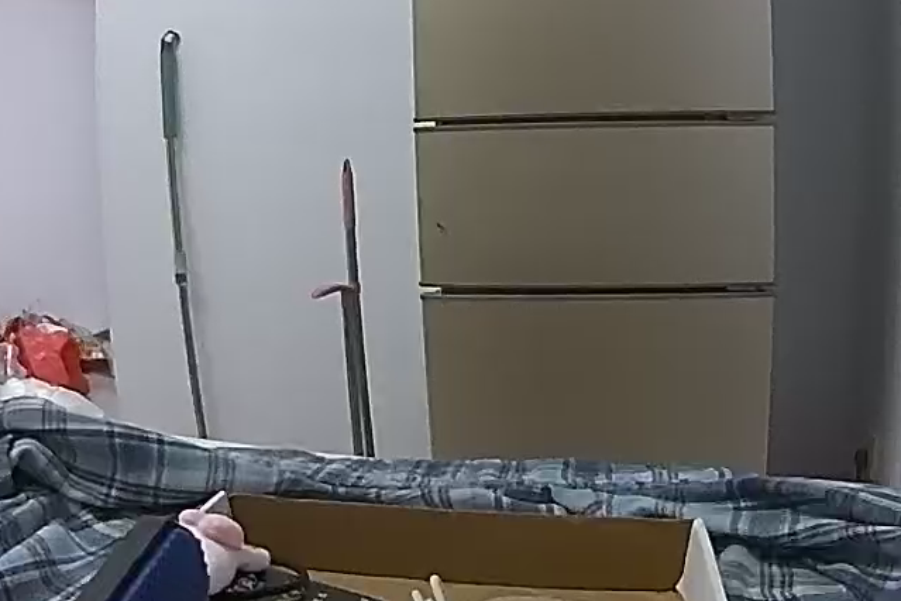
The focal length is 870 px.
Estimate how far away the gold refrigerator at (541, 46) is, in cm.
126.5
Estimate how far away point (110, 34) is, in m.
1.78
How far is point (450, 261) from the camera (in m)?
1.28
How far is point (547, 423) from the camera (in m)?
1.31
